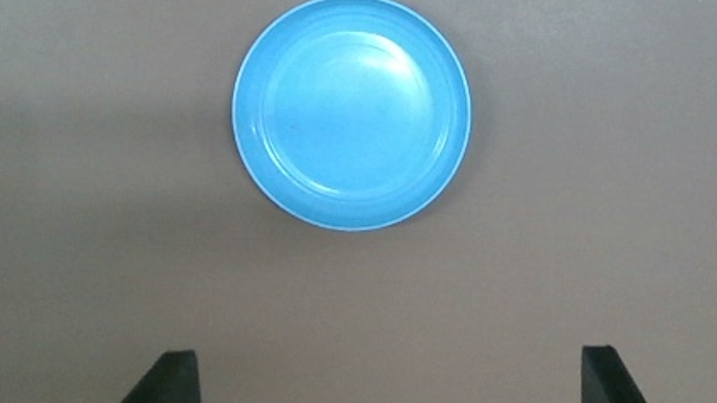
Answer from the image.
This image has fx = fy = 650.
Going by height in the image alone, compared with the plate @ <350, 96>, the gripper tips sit lower.
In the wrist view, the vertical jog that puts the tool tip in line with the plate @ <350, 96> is 3.7 centimetres up.
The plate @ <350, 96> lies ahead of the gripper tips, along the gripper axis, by 39.6 centimetres.
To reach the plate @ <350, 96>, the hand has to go left.
